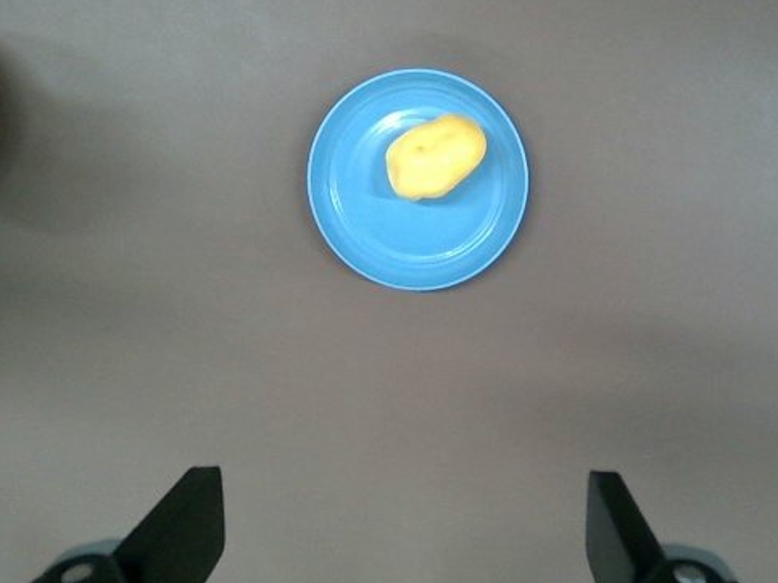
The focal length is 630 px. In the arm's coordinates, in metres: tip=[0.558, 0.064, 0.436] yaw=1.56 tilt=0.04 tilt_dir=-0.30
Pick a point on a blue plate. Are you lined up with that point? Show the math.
Blue plate: at (353, 237)
Going straight down, the gripper lands at: (441, 251)
Offset right in the image ≈ -0.081 m
Offset up in the image ≈ 0.014 m
Image right, in the arm's axes = (cos(yaw), sin(yaw)) = (cos(1.56), sin(1.56)) = (0.011, 1.000)
Image up, in the arm's axes = (-sin(yaw), cos(yaw)) = (-1.000, 0.011)
Move = offset right · image right + offset up · image up = -0.081 · (0.011, 1.000) + 0.014 · (-1.000, 0.011) = (-0.015, -0.081) m
New position = tip + move = (0.558, 0.064) + (-0.015, -0.081) = (0.543, -0.017) m
Distance to move = √((-0.015)² + (-0.081)²) = 0.082 m
Lined up (within 0.02 m)? 0.082 ≥ 0.02, so no
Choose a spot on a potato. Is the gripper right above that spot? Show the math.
Potato: at (435, 158)
Going straight down, the gripper lands at: (441, 251)
Offset right in the image ≈ -0.003 m
Offset up in the image ≈ 0.086 m
Image right, in the arm's axes = (cos(yaw), sin(yaw)) = (cos(1.56), sin(1.56)) = (0.011, 1.000)
Image up, in the arm's axes = (-sin(yaw), cos(yaw)) = (-1.000, 0.011)
Move = offset right · image right + offset up · image up = -0.003 · (0.011, 1.000) + 0.086 · (-1.000, 0.011) = (-0.086, -0.002) m
New position = tip + move = (0.558, 0.064) + (-0.086, -0.002) = (0.472, 0.062) m
Distance to move = √((-0.086)² + (-0.002)²) = 0.086 m
Lined up (within 0.02 m)? 0.086 ≥ 0.02, so no
